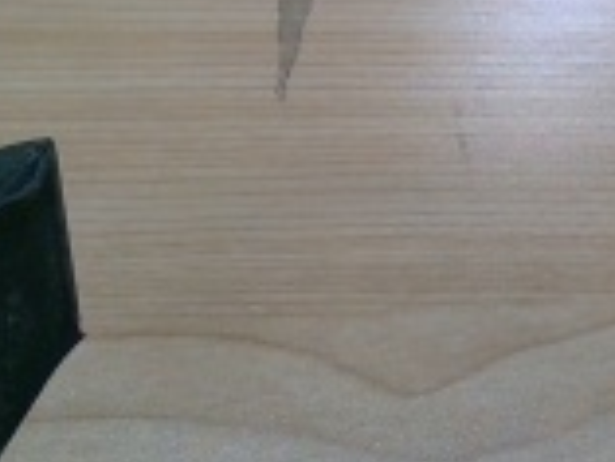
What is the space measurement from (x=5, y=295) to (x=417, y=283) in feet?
0.257

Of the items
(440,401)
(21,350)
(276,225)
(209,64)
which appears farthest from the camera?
(209,64)

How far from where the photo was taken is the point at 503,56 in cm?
17.7

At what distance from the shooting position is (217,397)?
0.136 metres

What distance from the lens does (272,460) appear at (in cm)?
12.9

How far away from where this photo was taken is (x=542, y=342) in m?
0.135

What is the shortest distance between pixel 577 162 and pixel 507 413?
54mm

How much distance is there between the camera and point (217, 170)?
0.538ft

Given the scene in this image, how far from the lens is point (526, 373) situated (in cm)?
13.2

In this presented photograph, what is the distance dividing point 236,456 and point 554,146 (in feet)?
0.268

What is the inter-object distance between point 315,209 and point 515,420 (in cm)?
5.2

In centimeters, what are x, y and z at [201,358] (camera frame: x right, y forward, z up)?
(-1.6, 14.0, -2.0)

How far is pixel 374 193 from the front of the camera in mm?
157

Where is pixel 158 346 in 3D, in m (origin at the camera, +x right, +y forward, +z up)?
(-0.023, 0.142, -0.018)

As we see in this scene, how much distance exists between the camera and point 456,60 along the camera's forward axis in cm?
17.8

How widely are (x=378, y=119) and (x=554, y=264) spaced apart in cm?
4.7

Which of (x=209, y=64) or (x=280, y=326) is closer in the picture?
(x=280, y=326)

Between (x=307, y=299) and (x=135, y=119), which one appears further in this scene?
(x=135, y=119)

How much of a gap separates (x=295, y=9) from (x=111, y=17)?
4.2 cm

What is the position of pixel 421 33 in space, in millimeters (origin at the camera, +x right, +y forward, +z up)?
(25, 184, 44)

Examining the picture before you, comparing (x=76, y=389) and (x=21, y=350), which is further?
(x=76, y=389)

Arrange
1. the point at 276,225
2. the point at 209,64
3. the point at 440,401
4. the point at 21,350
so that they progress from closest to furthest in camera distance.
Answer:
the point at 21,350 → the point at 440,401 → the point at 276,225 → the point at 209,64

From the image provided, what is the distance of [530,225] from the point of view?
15.0 cm
